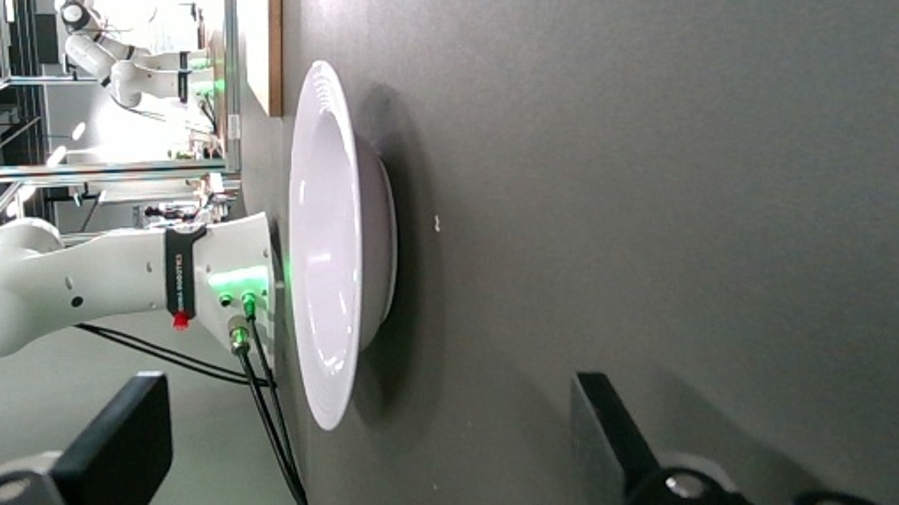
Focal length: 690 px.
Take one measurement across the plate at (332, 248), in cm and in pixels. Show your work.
Actual size ≈ 17.5 cm
Edge pixels: (342, 85), (342, 421)
Size in pixels = 421 - 85 = 336 px
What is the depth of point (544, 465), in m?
0.231
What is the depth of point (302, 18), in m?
0.665
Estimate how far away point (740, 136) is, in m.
0.143
